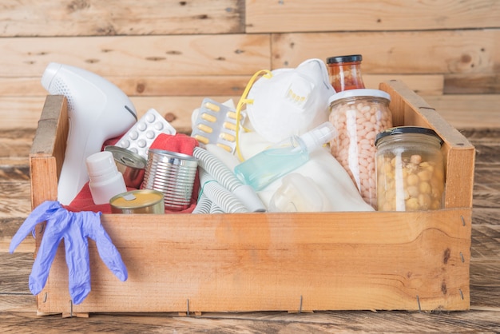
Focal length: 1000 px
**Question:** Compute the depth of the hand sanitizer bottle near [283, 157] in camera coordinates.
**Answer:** 4.6 feet

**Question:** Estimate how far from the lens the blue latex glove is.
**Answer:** 3.9 feet

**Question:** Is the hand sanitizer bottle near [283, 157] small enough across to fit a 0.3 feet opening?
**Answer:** yes

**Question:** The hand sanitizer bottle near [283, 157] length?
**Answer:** 0.5 feet

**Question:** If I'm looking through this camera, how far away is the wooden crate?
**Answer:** 4.0 feet

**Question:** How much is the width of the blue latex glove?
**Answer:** 0.4 feet

